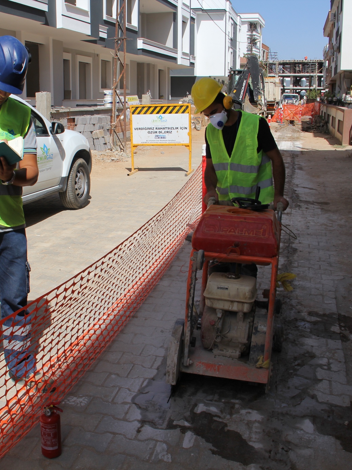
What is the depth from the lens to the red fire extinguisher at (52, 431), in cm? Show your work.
Edge pixels: (51, 404), (50, 458)
True size across the line of sight ≈ 28.0 cm
Size in the image = √((51 − 50)² + (458 − 404)²) = 54 px
Focal length ≈ 510 px
Distance from the camera = focal length × true size / size in the image = 510 × 28.0 / 54 = 264.4 cm
